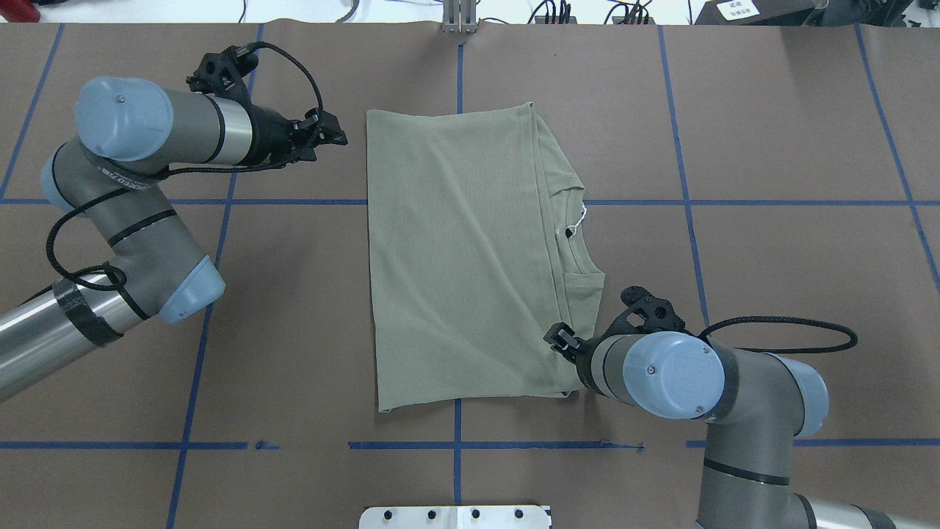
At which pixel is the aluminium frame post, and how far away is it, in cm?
(458, 16), 99.1 cm
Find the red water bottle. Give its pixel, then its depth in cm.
(13, 11), 112.1 cm
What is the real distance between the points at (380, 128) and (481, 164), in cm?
19.6
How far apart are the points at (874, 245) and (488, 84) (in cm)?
73.6
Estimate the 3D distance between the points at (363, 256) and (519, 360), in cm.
30.9
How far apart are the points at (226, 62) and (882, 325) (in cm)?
103.0
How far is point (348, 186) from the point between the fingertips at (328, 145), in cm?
14.0
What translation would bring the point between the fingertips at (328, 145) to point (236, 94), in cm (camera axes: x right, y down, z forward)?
-7.1, -2.9, -14.7
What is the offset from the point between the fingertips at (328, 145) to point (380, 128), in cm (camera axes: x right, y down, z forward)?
4.8, -6.8, 16.0
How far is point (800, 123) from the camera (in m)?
0.971
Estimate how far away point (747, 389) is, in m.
0.473
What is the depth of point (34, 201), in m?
0.890
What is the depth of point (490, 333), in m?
0.809
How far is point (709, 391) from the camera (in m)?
0.450
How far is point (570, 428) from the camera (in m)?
0.766
